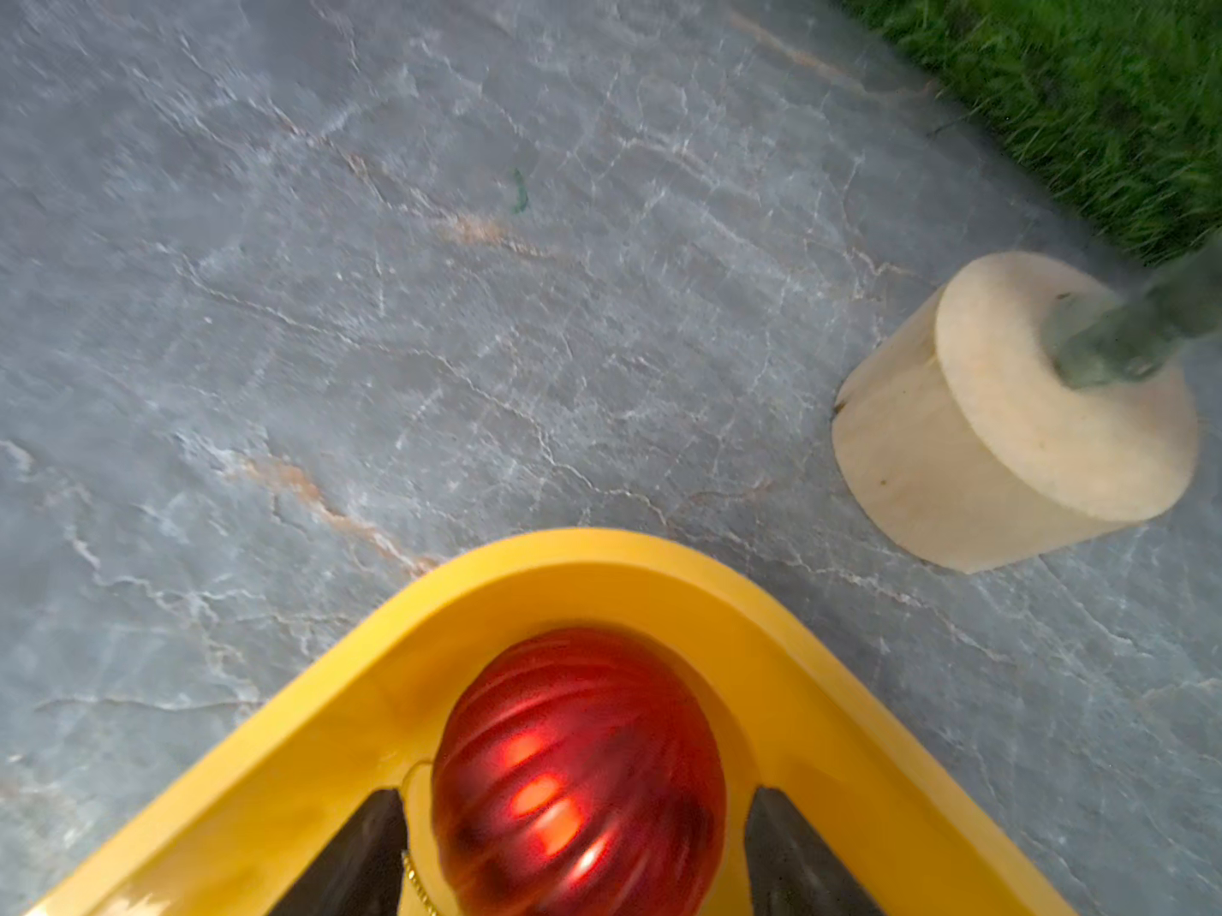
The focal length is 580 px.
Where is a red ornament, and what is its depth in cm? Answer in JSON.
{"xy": [575, 779], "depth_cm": 9.1}
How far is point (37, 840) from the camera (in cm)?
12.3
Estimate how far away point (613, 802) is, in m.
0.091
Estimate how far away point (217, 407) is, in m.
0.161
